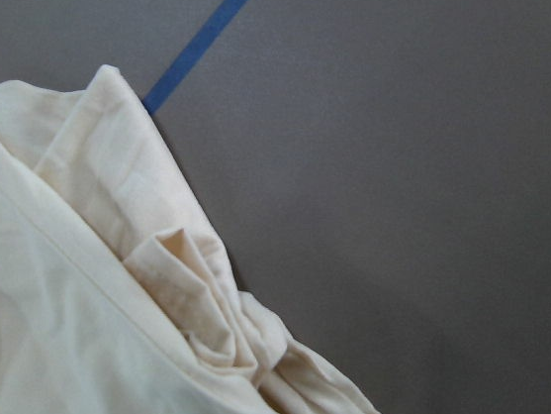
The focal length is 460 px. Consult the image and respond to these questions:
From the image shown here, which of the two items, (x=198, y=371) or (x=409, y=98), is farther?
(x=409, y=98)

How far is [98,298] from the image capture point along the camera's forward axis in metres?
0.19

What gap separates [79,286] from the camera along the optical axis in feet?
0.63

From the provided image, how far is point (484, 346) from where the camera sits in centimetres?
16.4

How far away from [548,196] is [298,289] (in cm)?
10.1

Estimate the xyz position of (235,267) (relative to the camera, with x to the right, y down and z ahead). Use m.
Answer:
(-0.017, 0.026, 0.193)

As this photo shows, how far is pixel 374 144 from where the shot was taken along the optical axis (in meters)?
0.19

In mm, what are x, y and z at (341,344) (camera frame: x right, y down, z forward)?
(26, 53, 177)

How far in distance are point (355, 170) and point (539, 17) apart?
0.10m

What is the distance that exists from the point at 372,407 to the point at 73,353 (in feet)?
0.40

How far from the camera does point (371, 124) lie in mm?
190

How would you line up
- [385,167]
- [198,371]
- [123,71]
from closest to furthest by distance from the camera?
1. [198,371]
2. [385,167]
3. [123,71]

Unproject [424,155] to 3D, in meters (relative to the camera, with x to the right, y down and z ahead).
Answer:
(0.060, -0.021, 0.182)

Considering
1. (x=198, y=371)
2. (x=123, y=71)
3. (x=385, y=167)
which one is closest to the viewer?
(x=198, y=371)

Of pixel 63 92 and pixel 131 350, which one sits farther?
pixel 63 92

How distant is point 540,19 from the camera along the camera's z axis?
0.593ft

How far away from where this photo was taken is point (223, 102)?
0.689 ft

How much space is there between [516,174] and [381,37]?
8.1cm

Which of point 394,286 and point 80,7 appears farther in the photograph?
point 80,7

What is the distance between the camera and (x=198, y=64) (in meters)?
0.22

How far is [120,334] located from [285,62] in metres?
0.14

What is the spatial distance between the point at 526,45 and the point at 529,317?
0.11 metres

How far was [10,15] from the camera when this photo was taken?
0.833 ft
